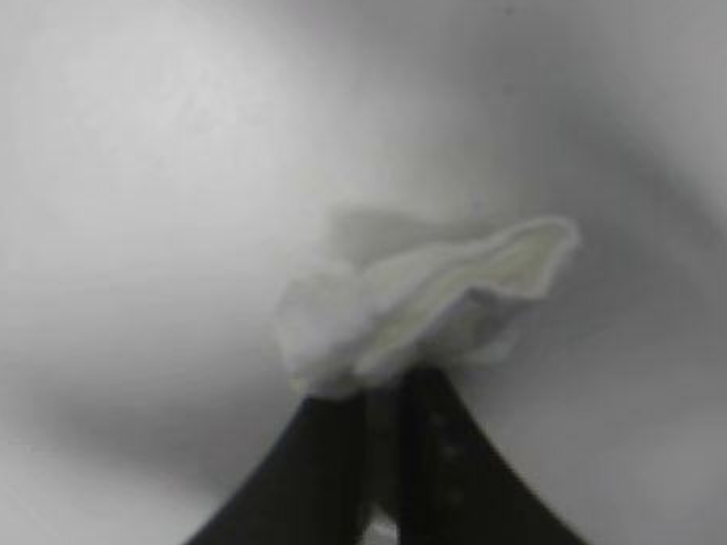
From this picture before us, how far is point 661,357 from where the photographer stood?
127 mm

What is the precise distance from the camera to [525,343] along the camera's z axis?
0.124m

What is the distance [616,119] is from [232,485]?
0.277ft

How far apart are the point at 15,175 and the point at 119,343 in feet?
0.098

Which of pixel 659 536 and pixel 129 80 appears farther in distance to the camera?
pixel 659 536

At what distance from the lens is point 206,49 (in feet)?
0.364

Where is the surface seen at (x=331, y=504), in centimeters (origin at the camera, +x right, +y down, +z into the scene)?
(-0.3, 2.4, 8.4)

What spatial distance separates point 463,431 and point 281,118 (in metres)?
0.052

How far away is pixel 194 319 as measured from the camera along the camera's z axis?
0.402 ft

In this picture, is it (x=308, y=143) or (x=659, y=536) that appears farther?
(x=659, y=536)

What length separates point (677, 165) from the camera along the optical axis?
0.388 feet

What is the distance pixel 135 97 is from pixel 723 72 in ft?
0.285

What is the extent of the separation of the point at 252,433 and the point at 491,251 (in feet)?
0.159

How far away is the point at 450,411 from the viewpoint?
103mm

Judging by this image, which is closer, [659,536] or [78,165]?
[78,165]

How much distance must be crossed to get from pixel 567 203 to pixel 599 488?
0.050 metres

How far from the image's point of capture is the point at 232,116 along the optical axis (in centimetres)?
11.4

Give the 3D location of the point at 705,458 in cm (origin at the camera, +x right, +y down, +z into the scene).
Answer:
(5.7, 3.1, 13.3)

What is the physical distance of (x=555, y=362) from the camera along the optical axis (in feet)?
0.414

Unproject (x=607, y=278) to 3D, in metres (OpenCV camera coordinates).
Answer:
(0.038, 0.001, 0.123)

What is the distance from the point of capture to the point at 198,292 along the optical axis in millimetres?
121
